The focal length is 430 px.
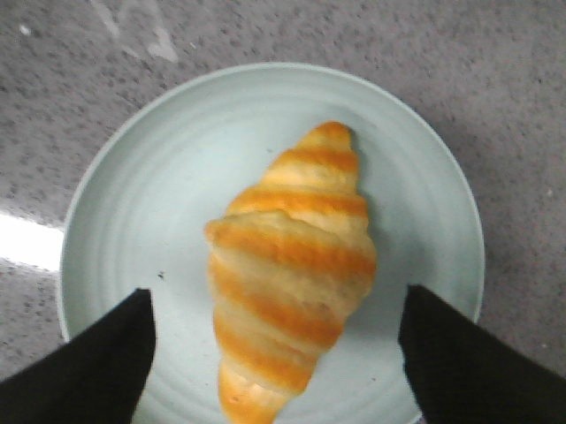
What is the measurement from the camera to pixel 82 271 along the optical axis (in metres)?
0.21

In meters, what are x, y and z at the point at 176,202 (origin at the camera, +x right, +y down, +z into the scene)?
(-0.057, 0.000, 0.225)

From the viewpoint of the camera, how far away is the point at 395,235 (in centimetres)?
23.0

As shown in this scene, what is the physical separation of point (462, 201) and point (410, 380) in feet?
0.41

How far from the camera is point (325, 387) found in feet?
0.72

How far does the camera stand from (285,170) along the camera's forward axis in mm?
201

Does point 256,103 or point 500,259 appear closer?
point 256,103

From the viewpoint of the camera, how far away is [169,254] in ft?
0.74

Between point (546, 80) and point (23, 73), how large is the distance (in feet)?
0.94

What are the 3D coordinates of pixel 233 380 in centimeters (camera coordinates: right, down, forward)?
(-2.5, 8.4, 20.6)

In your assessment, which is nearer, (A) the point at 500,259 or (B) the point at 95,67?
(B) the point at 95,67

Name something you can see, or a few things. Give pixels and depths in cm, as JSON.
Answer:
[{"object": "plate", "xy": [133, 203], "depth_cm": 22.0}]

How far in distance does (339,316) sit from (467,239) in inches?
2.90

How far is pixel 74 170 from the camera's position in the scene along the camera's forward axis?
0.22 m

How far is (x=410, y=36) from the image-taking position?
9.59 inches

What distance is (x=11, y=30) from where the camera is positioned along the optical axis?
0.22 meters

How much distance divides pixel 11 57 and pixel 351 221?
7.47 inches

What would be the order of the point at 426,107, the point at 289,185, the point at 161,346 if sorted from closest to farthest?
the point at 289,185 < the point at 161,346 < the point at 426,107
